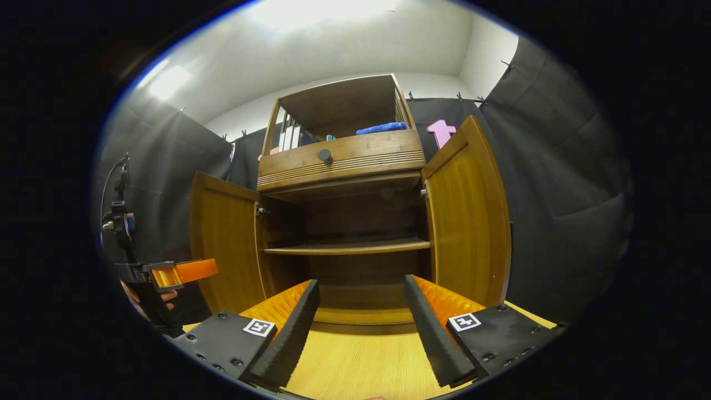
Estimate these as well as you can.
(1) Camera distance of the surface at x=447, y=133 in m?
Solution: 0.928
(2) Could you estimate how far the blue cloth @ x=380, y=129 is from the camera in m?
Solution: 0.560
(3) is the brown wooden shoe cabinet @ x=339, y=161 closer than 0.2 m to the camera
Answer yes or no.
Solution: no
(4) the camera and the surface at x=403, y=170 more than 1 m apart? Answer yes or no.
Solution: no
(5) The surface at x=500, y=208 is how far from the camera in m?
Solution: 0.173
(6) How far are the blue cloth @ x=380, y=129 and the surface at x=239, y=106 from each other in m?
Solution: 3.117
